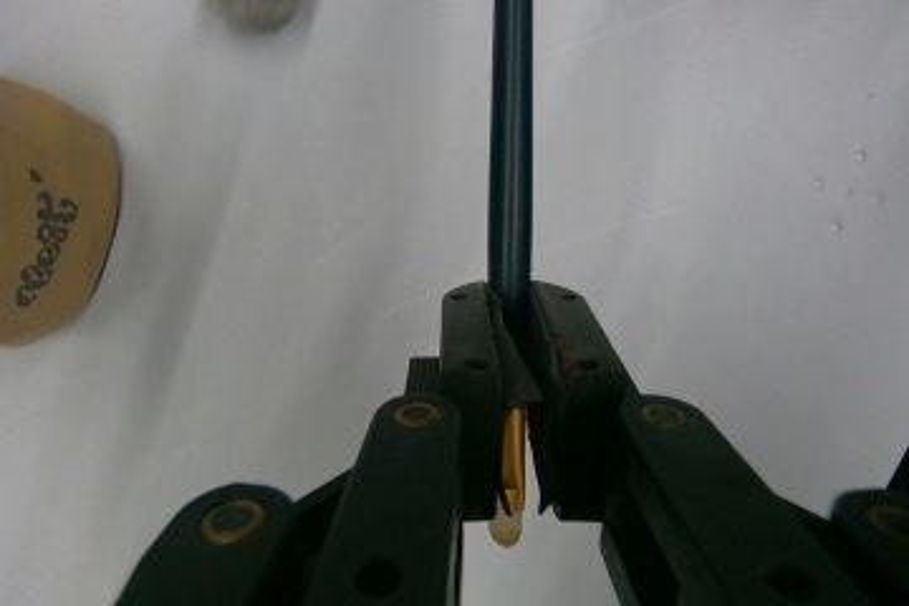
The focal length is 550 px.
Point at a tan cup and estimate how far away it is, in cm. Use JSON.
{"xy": [18, 157], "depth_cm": 13.5}
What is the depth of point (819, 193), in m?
0.17
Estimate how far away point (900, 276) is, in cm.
17.5
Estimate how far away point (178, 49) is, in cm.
17.2
